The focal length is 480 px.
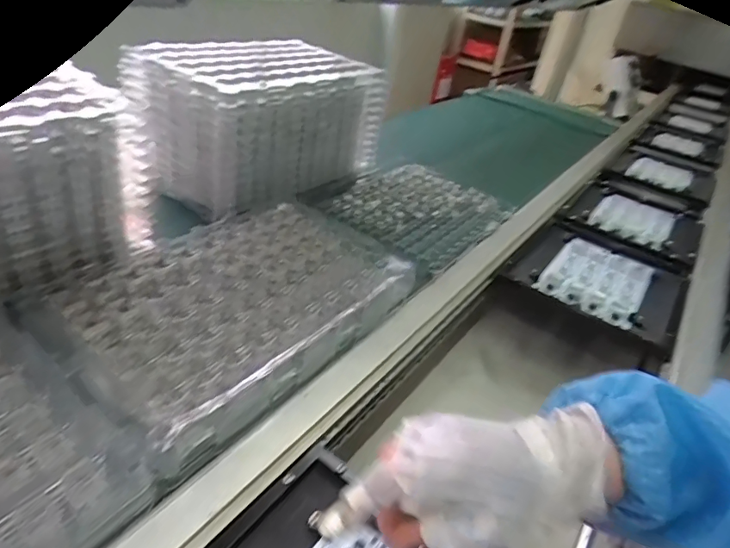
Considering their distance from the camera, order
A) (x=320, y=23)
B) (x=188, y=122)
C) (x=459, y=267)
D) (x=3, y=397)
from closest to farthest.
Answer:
(x=3, y=397) → (x=188, y=122) → (x=459, y=267) → (x=320, y=23)

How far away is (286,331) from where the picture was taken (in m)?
0.470

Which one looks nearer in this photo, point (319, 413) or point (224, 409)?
point (224, 409)

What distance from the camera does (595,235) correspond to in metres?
0.854

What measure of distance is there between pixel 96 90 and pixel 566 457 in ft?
1.740

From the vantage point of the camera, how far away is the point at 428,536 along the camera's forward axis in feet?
0.943

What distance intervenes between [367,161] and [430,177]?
0.115 meters

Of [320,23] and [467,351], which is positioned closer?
[467,351]

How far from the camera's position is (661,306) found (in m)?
0.770

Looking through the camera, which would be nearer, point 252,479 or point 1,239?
point 252,479

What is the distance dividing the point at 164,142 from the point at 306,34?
26.23 inches

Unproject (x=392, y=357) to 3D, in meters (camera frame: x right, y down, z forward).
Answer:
(0.029, 0.086, 0.499)

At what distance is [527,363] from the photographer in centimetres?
69.8

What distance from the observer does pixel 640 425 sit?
286 millimetres

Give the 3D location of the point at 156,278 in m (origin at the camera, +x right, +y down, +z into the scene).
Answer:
(-0.206, 0.005, 0.475)

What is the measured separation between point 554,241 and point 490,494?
0.633m

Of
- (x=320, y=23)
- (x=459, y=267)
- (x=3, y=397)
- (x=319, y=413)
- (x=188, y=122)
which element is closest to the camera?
(x=3, y=397)

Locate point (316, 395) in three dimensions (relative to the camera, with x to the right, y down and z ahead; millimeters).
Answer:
(-44, 111, 441)

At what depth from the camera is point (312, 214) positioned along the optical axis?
619mm

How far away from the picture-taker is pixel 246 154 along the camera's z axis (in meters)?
0.639

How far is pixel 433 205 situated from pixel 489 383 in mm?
294

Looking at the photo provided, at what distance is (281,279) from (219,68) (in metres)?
0.309

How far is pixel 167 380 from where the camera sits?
0.393 metres
